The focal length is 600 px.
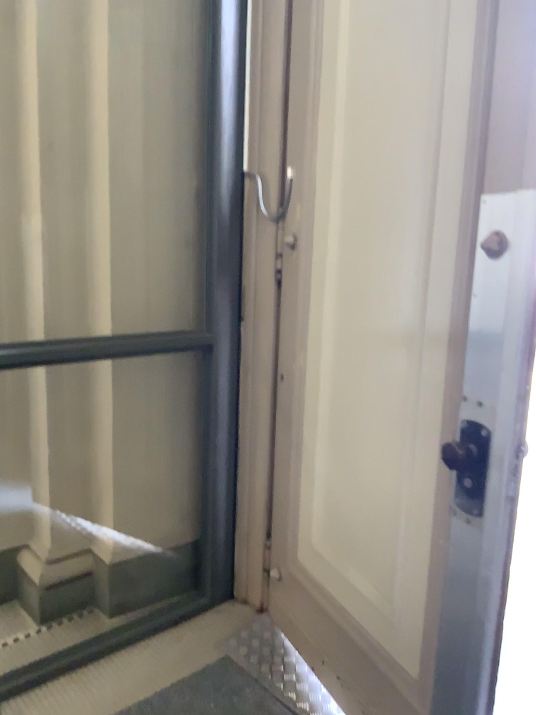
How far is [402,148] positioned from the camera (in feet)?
5.19

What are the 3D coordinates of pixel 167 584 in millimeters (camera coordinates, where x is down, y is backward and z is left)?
(980, -2598, 436)

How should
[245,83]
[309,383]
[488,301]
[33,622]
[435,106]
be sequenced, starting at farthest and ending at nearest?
[33,622] > [245,83] > [309,383] > [435,106] > [488,301]

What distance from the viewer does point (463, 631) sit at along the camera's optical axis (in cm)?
143

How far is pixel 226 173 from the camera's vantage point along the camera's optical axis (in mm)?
2232

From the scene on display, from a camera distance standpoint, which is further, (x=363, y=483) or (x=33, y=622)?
(x=33, y=622)

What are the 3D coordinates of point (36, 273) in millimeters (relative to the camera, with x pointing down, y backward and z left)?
(-307, -2273, 875)

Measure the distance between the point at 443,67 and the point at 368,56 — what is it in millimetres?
343

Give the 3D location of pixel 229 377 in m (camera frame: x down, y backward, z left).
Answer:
(0.08, -2.37, 0.16)

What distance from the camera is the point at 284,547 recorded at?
231 cm

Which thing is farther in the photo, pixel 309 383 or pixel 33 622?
pixel 33 622

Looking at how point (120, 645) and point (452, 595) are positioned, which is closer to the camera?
point (452, 595)

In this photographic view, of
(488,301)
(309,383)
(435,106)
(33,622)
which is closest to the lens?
(488,301)

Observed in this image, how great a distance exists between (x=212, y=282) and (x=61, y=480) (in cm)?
102

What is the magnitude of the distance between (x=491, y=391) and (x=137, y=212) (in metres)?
1.51

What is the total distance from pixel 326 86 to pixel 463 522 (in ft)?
4.43

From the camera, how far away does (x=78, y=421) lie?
2.45 meters

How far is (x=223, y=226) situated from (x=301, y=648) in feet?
5.16

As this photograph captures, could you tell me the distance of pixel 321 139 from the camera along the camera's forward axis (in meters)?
1.93

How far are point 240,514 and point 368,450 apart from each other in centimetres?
95

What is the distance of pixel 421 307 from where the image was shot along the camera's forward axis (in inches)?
60.7

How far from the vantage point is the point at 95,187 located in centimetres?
229

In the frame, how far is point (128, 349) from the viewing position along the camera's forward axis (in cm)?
209
